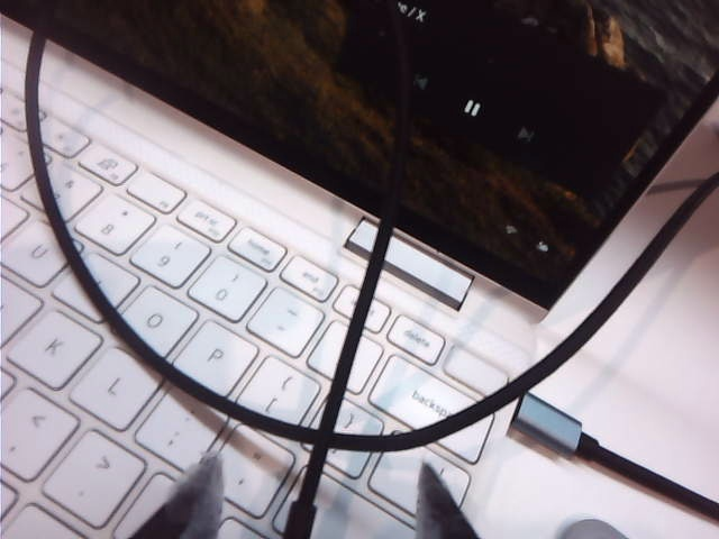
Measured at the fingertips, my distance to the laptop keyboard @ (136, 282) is 76 mm.
